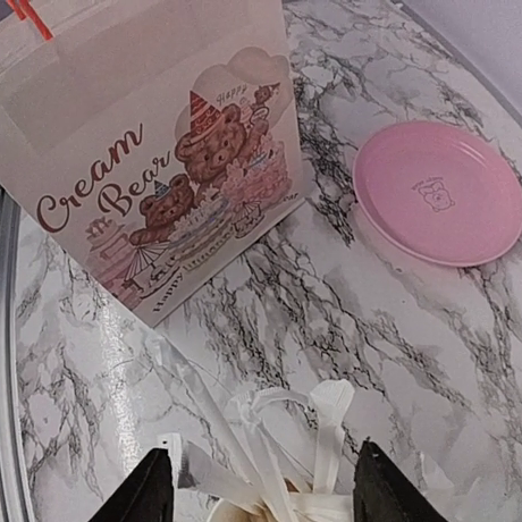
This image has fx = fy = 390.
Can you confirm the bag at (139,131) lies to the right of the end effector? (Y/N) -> N
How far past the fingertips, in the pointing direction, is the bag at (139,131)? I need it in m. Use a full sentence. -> The bag at (139,131) lies ahead of the gripper tips, along the gripper axis, by 0.169 meters.
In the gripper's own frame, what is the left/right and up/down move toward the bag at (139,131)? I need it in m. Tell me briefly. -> You'd move 0.072 meters to the left and 0.067 meters up.
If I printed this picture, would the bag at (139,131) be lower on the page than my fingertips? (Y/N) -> N.
